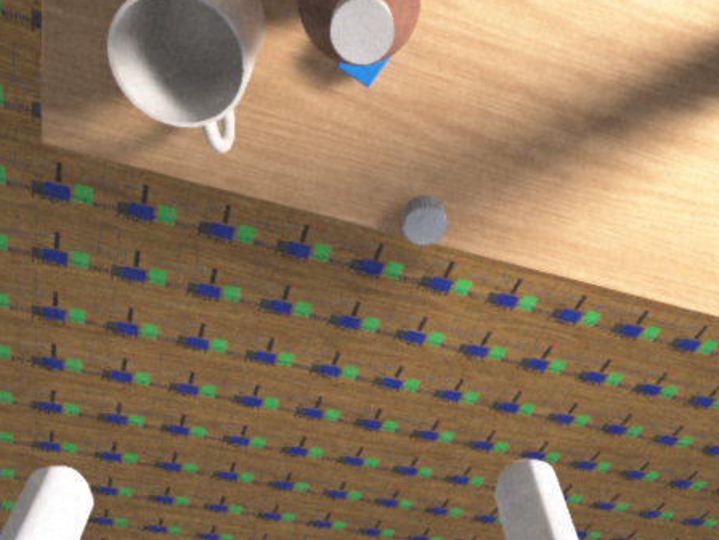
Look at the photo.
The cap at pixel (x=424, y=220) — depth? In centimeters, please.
I'd estimate 54.5 centimeters.
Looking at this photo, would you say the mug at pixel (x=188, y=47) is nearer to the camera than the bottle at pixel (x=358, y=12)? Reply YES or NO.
NO
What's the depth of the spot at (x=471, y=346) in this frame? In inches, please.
The spot at (x=471, y=346) sits about 70.8 inches away.
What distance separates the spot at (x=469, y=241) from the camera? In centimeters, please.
58.5 centimeters from the camera.
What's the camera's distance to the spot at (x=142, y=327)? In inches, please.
Roughly 67.9 inches.
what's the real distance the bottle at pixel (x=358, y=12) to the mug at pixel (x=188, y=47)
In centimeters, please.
Close to 23.4 centimeters.
